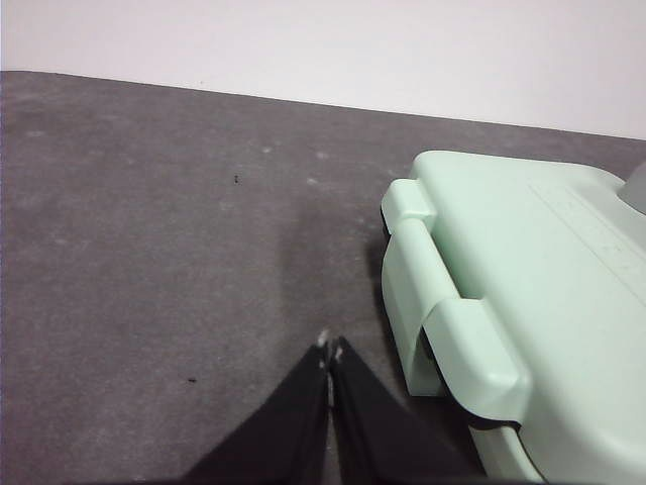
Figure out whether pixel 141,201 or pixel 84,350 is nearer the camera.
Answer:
Pixel 84,350 is closer to the camera.
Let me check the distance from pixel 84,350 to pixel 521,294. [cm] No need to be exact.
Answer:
Roughly 23 cm in a straight line.
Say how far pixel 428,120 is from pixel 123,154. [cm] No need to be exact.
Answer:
~44 cm
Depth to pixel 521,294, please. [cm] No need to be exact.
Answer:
Around 21 cm.
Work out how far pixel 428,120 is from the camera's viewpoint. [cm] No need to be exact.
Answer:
It's roughly 70 cm from the lens.
